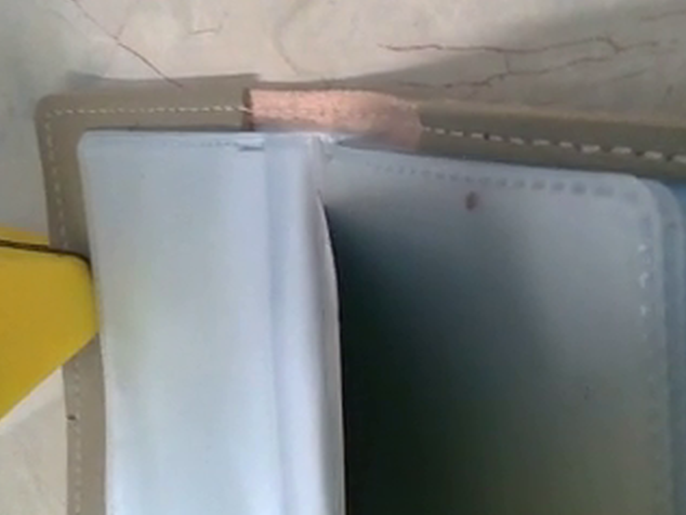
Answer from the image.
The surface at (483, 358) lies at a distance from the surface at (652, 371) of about 20 millimetres.
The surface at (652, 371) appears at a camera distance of 83 millimetres.
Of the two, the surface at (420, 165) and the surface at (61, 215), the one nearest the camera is the surface at (420, 165).
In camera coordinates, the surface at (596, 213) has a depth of 84 millimetres.
